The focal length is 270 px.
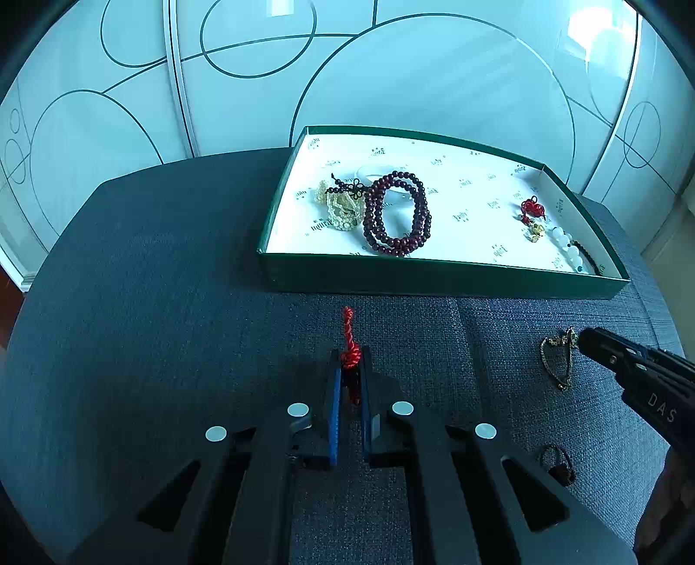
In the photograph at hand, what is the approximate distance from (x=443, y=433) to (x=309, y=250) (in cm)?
15.0

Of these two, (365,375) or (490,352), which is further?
(490,352)

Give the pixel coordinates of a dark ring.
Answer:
[556, 463]

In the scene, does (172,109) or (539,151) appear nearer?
(172,109)

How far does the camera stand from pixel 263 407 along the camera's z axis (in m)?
0.122

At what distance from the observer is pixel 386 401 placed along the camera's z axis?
8.4 centimetres

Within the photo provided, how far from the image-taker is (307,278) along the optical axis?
15.2 cm

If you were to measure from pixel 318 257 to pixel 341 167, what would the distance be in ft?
0.556

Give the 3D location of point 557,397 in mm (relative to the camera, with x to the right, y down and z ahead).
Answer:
(137, 70, 126)

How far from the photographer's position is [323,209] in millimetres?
215

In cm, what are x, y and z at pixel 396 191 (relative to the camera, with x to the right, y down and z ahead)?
(3.8, -8.1, 20.4)

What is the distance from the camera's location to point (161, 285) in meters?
0.162

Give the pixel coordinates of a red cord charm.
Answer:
(348, 330)

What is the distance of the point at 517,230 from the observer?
22.1 centimetres

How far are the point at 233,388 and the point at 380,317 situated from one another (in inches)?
3.70

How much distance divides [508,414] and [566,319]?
0.105 metres

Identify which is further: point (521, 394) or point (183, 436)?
point (521, 394)

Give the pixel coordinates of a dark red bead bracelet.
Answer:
(398,213)

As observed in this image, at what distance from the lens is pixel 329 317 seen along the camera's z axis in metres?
0.156

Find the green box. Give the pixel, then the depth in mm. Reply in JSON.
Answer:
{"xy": [435, 278], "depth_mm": 152}

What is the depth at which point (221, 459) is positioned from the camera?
2.14 inches
